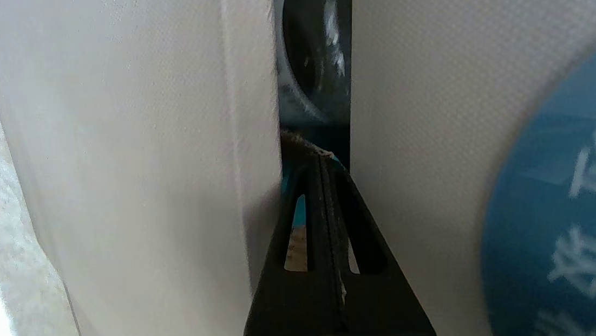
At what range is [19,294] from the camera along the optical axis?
0.522m

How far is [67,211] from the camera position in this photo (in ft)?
1.005

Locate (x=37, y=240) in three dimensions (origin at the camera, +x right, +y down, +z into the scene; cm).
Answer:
(-38.8, 10.7, 50.8)

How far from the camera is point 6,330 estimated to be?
51.8cm

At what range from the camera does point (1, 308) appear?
0.509 meters

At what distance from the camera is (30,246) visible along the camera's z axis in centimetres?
52.3

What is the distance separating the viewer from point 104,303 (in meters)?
0.307

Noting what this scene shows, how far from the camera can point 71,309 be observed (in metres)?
0.581

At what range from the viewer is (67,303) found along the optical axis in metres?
0.576

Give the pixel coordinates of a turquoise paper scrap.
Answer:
[295, 220]

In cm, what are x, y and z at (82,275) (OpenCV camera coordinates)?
(-21.2, 10.5, 33.5)
